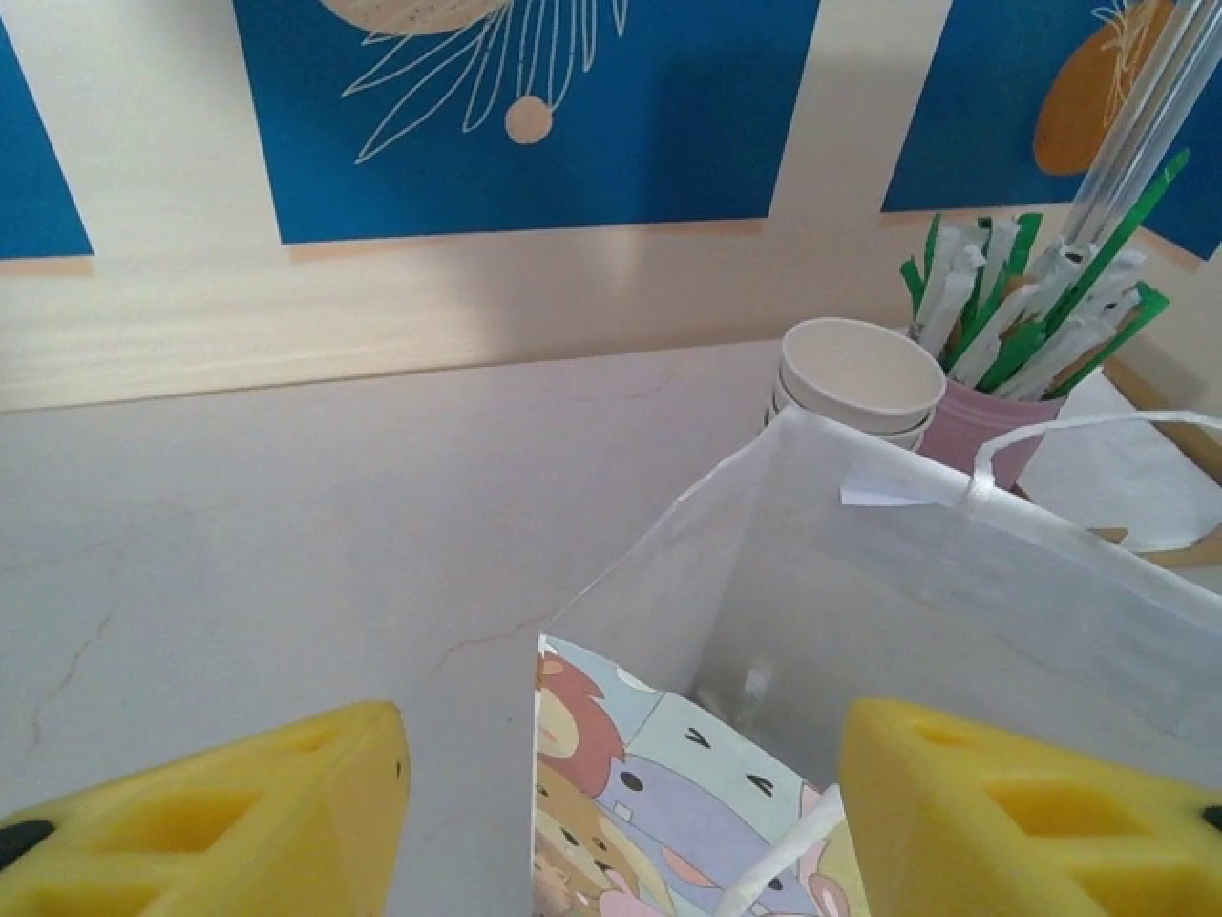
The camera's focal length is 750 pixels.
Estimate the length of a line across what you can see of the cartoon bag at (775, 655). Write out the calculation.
Real size ≈ 16.4 cm
Opposite edges: (537, 719), (1137, 560)
Size in pixels = sqrt((1137 - 537)^2 + (719 - 560)^2) = 621 px
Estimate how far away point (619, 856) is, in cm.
22.7
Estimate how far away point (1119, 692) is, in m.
0.213
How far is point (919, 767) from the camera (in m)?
0.072
